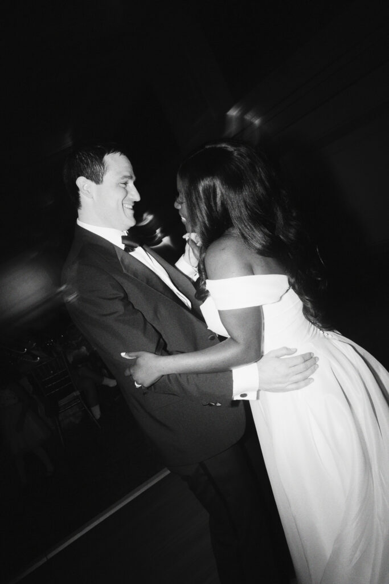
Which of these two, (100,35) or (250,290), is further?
(100,35)

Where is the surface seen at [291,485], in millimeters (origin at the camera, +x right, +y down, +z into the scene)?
(368, 732, 1139)

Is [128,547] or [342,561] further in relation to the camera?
[128,547]

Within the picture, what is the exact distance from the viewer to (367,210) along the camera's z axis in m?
2.67

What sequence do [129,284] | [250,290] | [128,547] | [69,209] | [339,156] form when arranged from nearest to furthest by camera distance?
[250,290], [129,284], [128,547], [339,156], [69,209]

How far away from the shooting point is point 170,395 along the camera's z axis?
1.18 metres

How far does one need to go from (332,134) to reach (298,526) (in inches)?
112

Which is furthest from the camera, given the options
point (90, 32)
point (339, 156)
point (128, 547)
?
point (90, 32)

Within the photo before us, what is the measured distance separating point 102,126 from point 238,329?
4398 mm

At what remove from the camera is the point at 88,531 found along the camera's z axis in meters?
2.23

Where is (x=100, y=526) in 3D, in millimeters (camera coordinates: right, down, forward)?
(-700, 1745, 2232)

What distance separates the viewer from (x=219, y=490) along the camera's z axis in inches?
46.8

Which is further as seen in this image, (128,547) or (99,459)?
(99,459)

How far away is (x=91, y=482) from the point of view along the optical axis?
9.92 ft

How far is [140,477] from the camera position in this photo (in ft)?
9.05

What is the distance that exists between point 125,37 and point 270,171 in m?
3.92

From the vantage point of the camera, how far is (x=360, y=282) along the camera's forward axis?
2957 mm

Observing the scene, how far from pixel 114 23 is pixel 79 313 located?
3974 mm

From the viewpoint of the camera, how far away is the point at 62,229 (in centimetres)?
514

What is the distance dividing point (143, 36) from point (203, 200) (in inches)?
160

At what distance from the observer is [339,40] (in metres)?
2.35

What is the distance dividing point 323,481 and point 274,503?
2.77 ft

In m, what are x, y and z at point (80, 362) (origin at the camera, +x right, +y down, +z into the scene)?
(-1.86, 1.14, 4.87)
